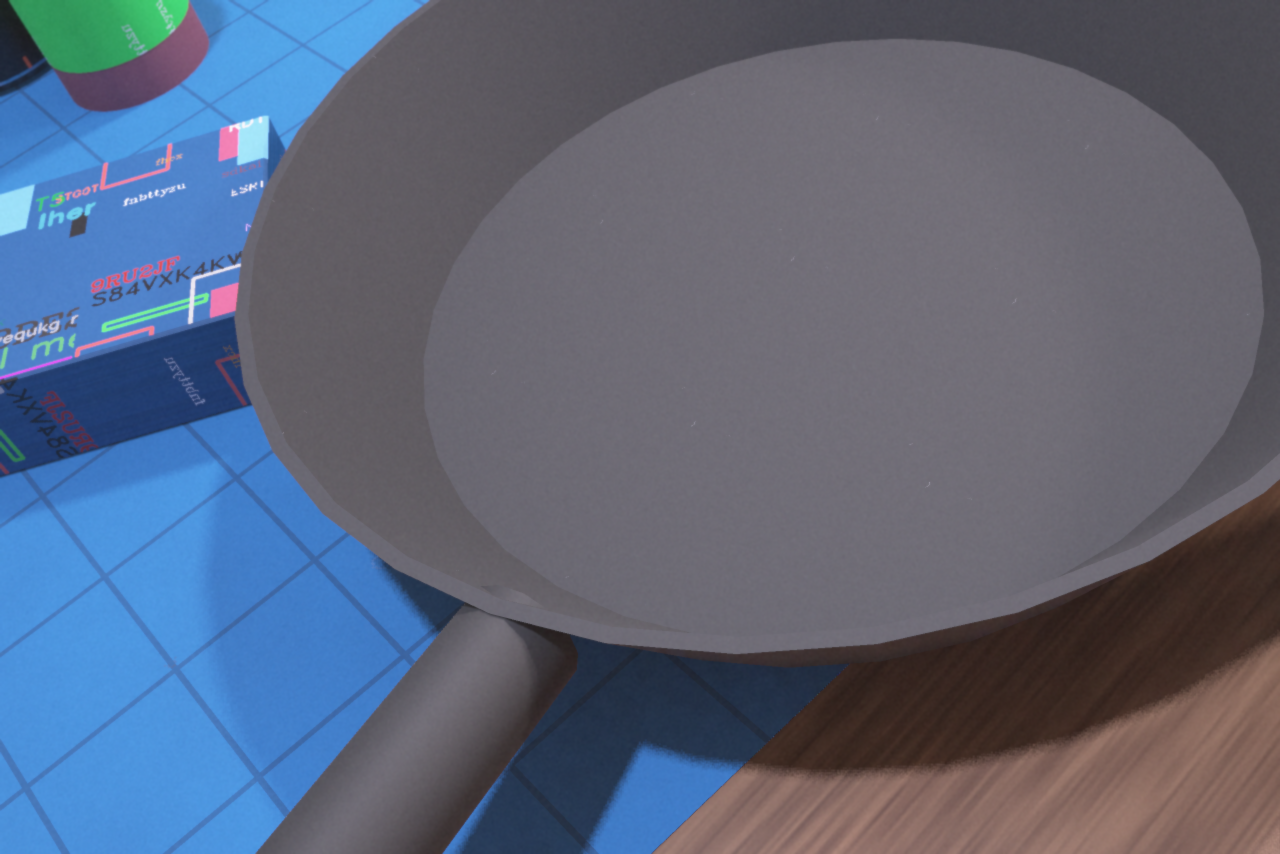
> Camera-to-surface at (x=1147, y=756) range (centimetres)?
23.2cm
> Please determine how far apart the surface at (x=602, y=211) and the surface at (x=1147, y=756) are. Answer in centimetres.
18.5cm
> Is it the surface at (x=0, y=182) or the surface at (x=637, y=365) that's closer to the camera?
The surface at (x=637, y=365)
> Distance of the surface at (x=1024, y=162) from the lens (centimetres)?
32.6cm
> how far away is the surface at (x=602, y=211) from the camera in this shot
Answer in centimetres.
34.9cm
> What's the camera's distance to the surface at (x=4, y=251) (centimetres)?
35.1cm
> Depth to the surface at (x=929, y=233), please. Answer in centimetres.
31.8cm
